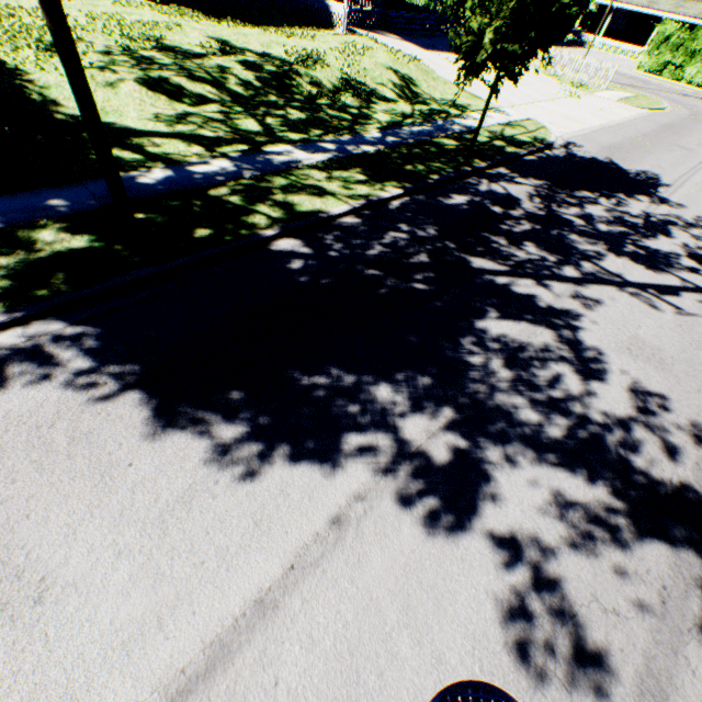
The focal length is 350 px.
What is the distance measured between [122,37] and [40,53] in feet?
9.89

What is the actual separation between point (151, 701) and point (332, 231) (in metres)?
6.62

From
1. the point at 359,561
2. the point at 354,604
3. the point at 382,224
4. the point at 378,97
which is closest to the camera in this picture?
the point at 354,604

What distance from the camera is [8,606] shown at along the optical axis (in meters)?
2.70

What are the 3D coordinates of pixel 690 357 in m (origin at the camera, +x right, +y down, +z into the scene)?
(5.66, 0.10, 5.86)

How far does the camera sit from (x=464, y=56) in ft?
28.9

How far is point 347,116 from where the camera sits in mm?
11648

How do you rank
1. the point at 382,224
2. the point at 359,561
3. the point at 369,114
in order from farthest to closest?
the point at 369,114 > the point at 382,224 > the point at 359,561

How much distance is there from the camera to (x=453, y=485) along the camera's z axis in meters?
3.82

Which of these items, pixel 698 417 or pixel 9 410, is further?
pixel 698 417

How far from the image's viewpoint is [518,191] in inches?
376

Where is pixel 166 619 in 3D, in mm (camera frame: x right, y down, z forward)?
(-1458, 2116, 2770)

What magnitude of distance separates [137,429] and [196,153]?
727 cm

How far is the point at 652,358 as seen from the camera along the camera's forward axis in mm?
5703

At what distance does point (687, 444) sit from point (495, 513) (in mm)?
3106

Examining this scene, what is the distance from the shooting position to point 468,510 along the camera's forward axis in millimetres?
3660

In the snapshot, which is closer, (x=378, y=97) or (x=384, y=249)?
(x=384, y=249)

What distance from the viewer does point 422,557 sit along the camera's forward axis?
3307 millimetres

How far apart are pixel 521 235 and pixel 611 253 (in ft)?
6.78

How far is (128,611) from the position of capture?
277cm

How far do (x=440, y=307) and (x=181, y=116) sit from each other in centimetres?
892

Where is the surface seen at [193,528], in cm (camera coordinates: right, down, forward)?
(-144, 162, 321)
